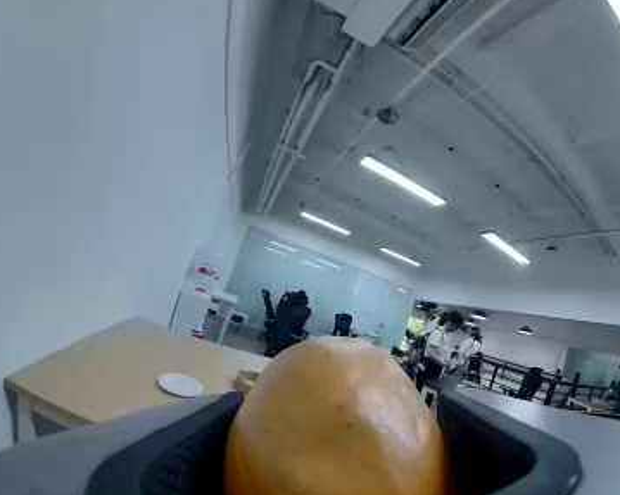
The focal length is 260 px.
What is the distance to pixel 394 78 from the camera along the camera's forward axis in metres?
2.265

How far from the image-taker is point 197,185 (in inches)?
65.53

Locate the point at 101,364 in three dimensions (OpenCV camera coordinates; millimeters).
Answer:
(-664, 354, 663)

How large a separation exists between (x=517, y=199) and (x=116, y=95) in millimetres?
4198

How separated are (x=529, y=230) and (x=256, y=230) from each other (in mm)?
5132

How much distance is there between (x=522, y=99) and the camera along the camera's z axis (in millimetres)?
1624

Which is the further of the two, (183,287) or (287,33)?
(183,287)

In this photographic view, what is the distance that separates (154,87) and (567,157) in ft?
10.533

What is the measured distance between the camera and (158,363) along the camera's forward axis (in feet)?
2.821

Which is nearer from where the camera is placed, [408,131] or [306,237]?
[408,131]

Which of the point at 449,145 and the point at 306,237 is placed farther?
the point at 306,237

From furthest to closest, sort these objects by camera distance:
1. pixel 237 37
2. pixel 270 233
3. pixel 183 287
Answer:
1. pixel 270 233
2. pixel 183 287
3. pixel 237 37

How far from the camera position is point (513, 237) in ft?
12.822

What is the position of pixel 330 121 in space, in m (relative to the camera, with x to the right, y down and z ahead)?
(0.259, -1.712, 3.368)

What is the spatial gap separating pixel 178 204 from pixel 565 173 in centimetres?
351.8

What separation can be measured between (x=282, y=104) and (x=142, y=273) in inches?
105.41

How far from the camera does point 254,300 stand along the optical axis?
5.417m

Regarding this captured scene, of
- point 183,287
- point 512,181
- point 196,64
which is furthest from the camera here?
point 512,181

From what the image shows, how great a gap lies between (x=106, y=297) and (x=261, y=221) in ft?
15.349

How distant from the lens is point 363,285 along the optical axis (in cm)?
577.0

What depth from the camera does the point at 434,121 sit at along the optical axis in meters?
2.565

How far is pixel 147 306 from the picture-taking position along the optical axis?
4.834 ft

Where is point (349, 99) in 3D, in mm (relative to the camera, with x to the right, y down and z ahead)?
(434, -1733, 2811)
